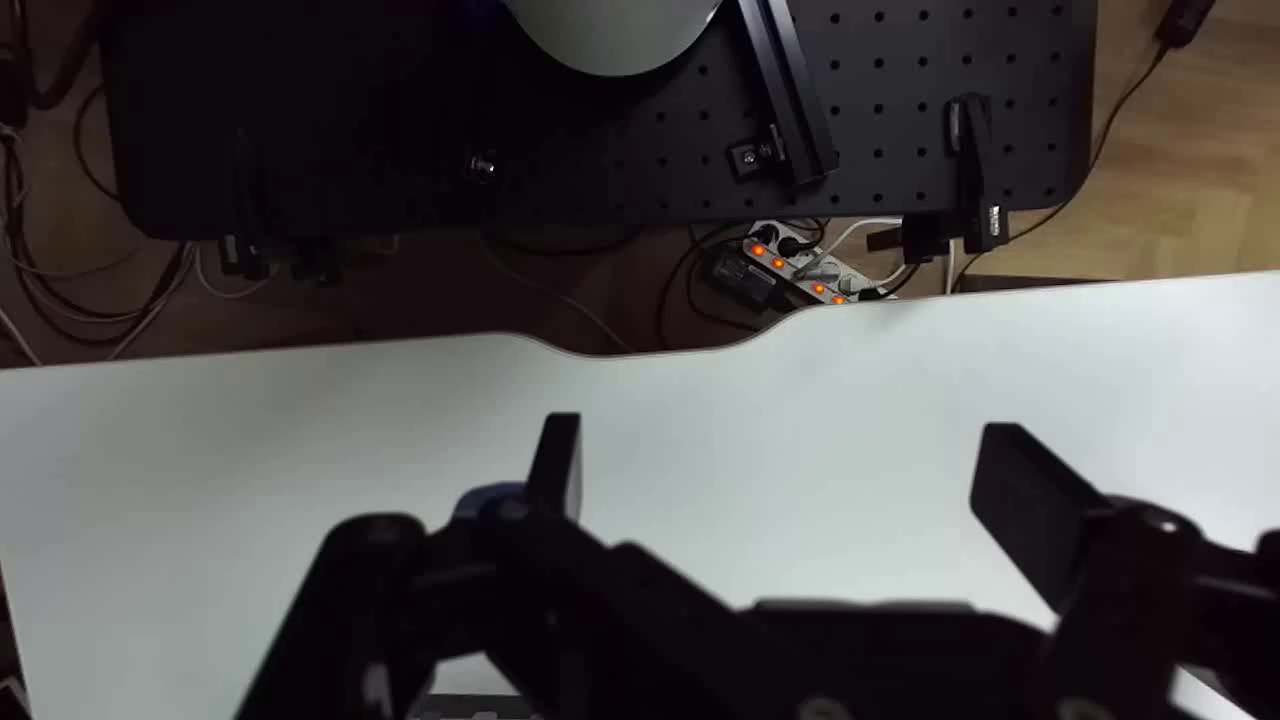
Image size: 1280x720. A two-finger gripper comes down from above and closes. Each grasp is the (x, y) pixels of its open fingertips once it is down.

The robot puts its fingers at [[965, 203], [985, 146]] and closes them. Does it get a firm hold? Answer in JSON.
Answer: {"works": false, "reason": "too_narrow"}

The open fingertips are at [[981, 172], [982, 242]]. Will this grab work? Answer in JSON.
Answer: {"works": false, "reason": "too_narrow"}

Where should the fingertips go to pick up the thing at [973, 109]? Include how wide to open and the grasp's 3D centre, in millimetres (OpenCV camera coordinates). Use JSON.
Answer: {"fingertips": [[946, 179], [1004, 170]], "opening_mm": 45, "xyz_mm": [254, -144, 562]}

